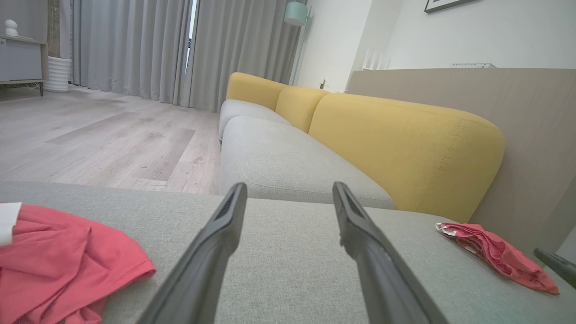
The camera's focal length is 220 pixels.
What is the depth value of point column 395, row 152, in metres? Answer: Roughly 0.854 m from the viewpoint.
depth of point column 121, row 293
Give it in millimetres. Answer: Somewhere near 185 mm.
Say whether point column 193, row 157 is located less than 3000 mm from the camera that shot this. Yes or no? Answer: Yes
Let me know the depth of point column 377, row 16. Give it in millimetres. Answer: 1731 mm or so.
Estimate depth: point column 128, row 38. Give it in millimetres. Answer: I'd estimate 2713 mm.
